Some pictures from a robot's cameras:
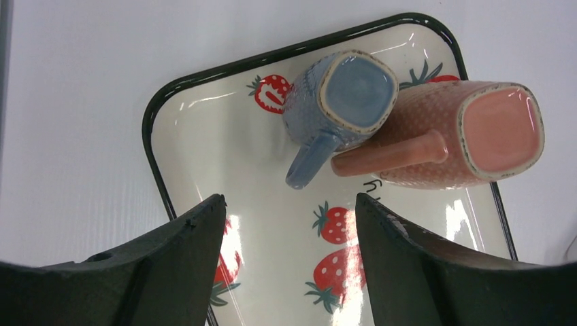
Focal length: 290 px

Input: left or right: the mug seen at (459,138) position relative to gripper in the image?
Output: right
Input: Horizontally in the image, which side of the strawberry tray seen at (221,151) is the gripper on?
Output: right
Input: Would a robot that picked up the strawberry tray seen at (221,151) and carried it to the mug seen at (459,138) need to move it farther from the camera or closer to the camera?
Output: closer
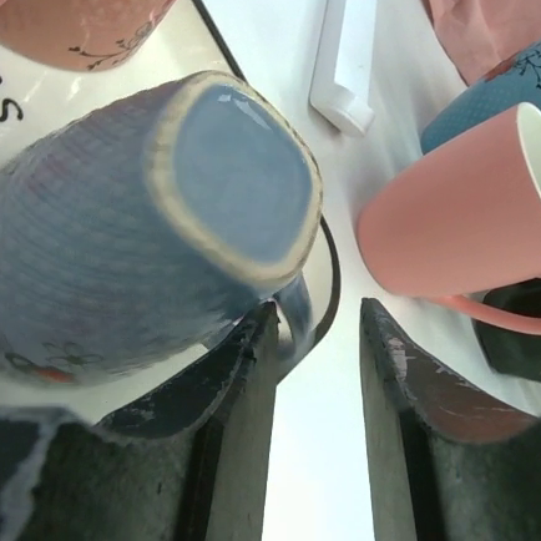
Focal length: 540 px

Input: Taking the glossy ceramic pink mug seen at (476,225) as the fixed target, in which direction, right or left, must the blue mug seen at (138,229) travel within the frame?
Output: right
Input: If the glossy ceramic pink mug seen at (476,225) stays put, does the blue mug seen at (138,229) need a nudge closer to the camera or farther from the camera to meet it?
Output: farther
